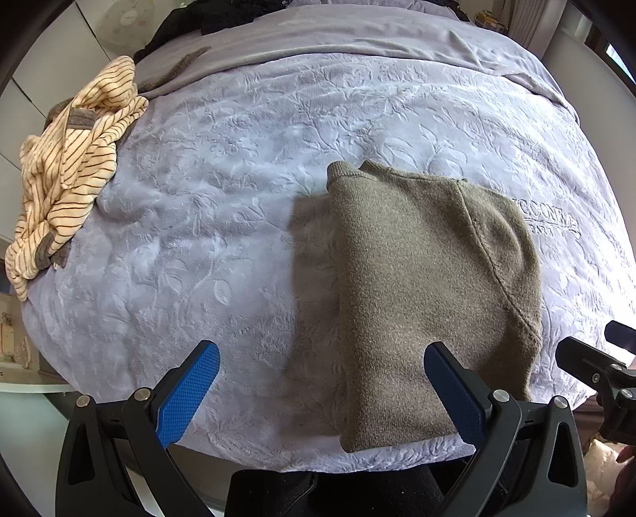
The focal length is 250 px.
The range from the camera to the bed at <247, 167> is 320 mm.
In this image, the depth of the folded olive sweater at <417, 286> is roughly 201 mm.
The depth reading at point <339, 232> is 237 mm.
